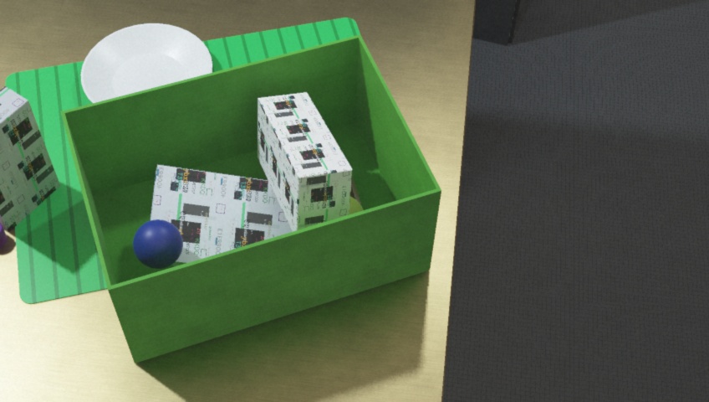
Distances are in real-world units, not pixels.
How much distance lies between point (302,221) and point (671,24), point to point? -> Around 1.78 metres.
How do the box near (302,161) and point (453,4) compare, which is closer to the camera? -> That would be the box near (302,161).
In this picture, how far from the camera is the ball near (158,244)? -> Looks like 1.13 metres.
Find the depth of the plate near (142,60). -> 1.46 metres.
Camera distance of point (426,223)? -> Somewhere near 1.17 metres.
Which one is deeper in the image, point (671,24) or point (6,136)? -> Point (671,24) is the more distant one.
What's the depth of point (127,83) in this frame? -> About 1.43 metres.
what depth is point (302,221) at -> I'd estimate 1.15 metres.
